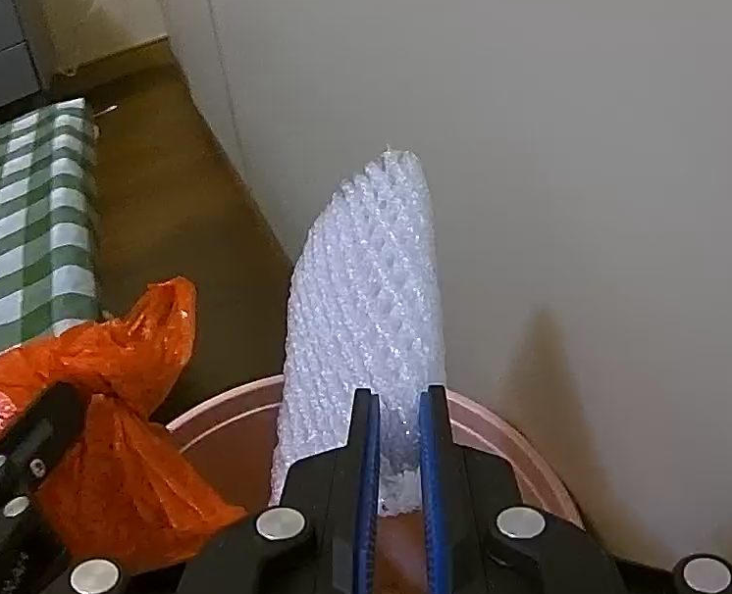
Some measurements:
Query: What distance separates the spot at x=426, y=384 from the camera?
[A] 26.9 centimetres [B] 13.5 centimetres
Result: B
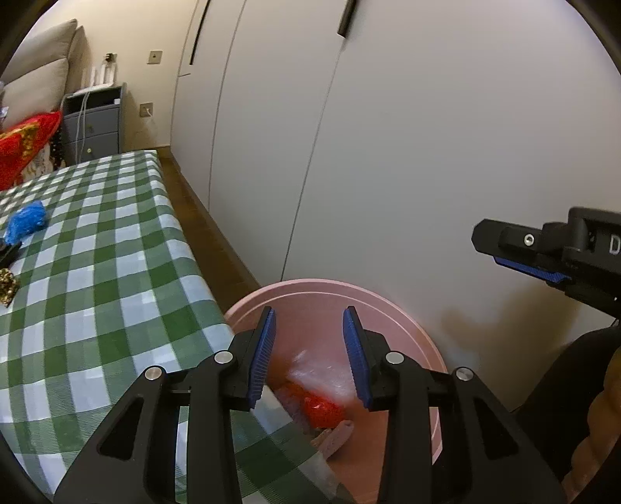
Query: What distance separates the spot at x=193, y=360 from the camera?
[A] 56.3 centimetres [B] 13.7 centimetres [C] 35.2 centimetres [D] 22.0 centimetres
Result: B
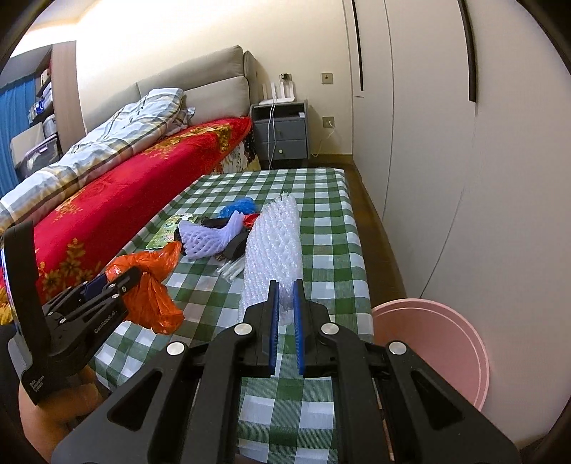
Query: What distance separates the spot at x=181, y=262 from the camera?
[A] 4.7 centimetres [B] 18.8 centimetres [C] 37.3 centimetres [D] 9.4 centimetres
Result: C
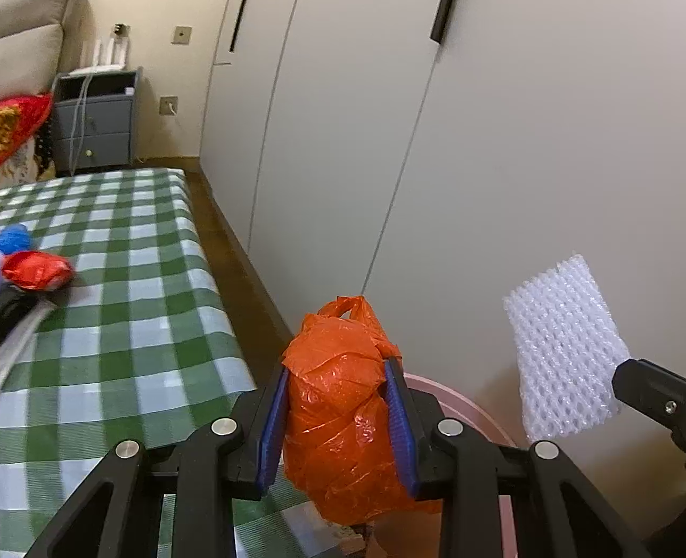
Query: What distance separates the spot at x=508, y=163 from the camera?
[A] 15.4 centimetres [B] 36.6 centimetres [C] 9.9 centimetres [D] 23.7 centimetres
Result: D
